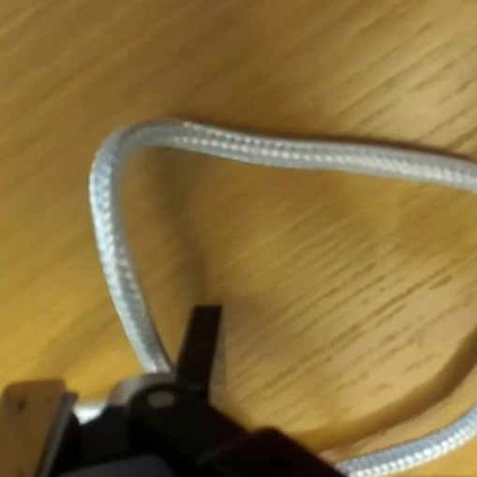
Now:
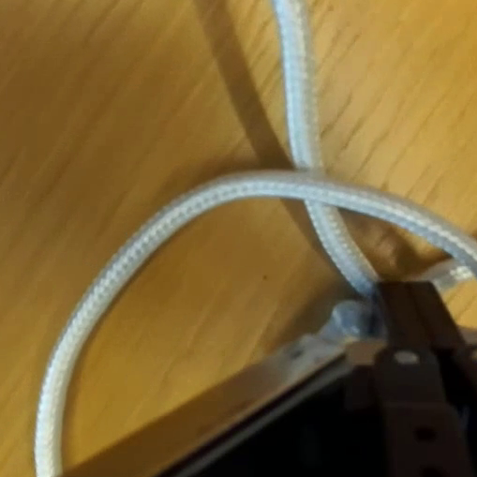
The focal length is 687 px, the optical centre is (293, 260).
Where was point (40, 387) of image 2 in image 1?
out of view
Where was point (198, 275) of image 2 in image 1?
out of view
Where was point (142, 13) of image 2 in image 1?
[156, 317]
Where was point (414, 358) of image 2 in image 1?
on the gripper
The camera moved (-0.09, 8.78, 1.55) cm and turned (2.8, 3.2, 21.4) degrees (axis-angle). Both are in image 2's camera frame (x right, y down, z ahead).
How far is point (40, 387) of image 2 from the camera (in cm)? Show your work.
Match in image 1: out of view, so can't triangulate
Depth ≈ 16.2 cm
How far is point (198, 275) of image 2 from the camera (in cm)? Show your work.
Match in image 1: out of view, so can't triangulate
Depth ≈ 16.5 cm
